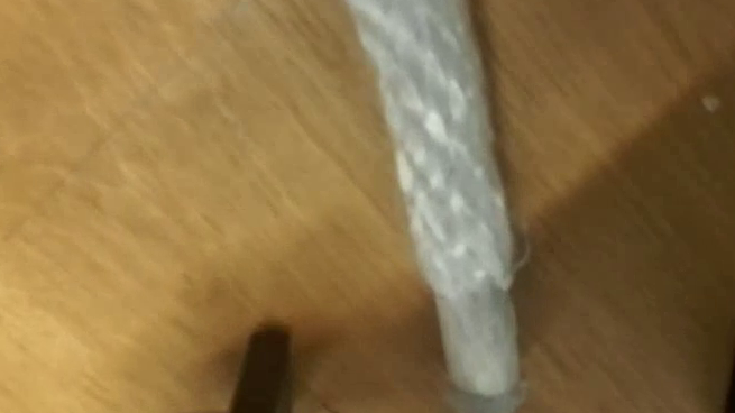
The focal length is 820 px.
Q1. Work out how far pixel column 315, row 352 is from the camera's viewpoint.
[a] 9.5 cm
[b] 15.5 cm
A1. b

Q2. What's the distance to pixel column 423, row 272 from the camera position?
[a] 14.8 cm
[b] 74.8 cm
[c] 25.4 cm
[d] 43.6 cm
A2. a

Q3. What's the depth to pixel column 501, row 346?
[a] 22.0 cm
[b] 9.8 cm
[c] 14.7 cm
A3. c

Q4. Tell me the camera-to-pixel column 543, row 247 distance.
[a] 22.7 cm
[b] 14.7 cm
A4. b

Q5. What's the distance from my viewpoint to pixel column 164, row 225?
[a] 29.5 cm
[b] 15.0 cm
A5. b

